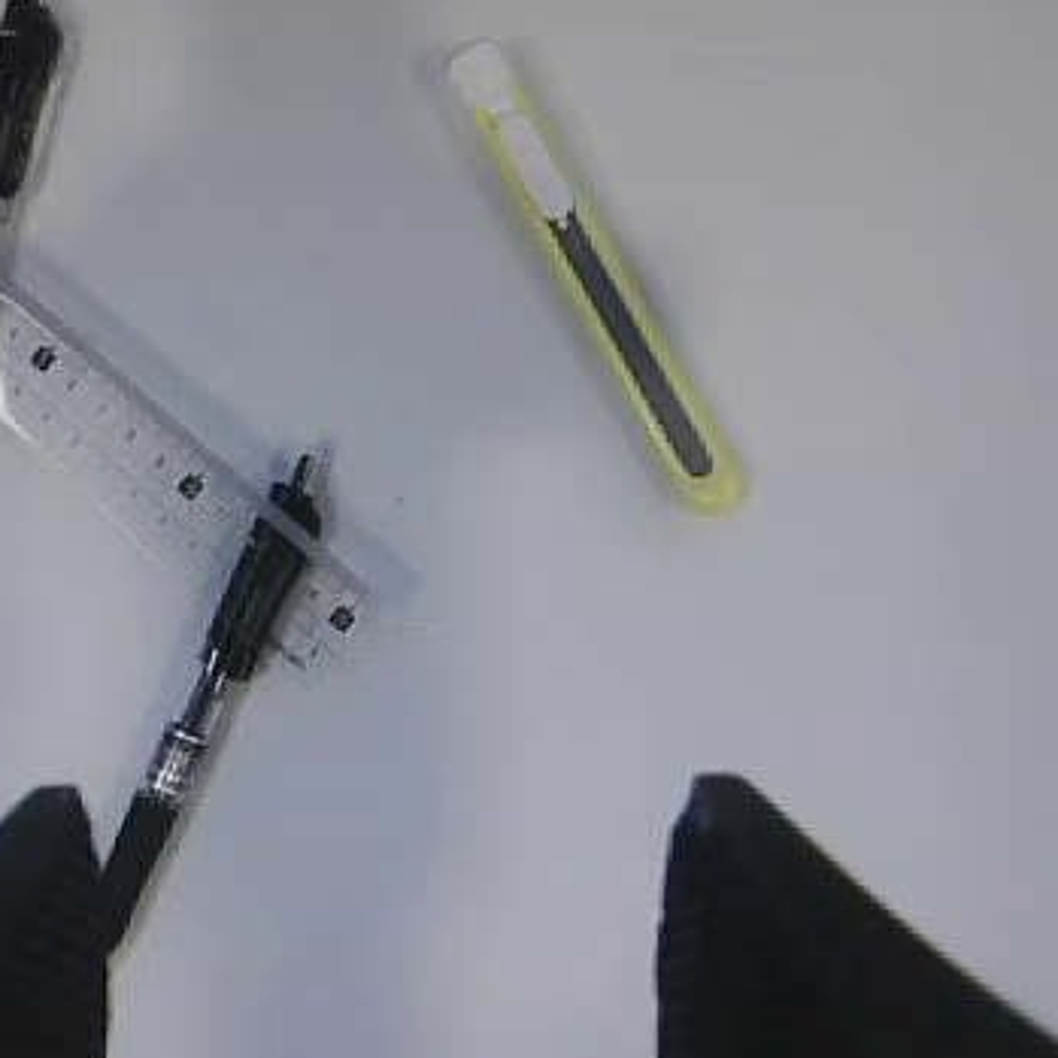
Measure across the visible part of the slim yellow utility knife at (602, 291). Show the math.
Real span ≈ 12.8 cm
Edge pixels: (466, 50), (726, 509)
Span in the image = √((726 - 466)² + (509 - 50)²) = 528 px
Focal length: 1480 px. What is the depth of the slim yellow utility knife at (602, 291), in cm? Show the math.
Distance from the camera = focal length · real span / span in the image = 1480 · 12.8 / 528 = 35.9 cm
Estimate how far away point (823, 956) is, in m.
0.088
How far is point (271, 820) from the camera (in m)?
0.371
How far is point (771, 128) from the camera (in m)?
0.363
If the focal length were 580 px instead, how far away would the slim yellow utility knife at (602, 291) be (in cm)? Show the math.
Distance from the camera = focal length · real span / span in the image = 580 · 12.8 / 528 = 14.1 cm
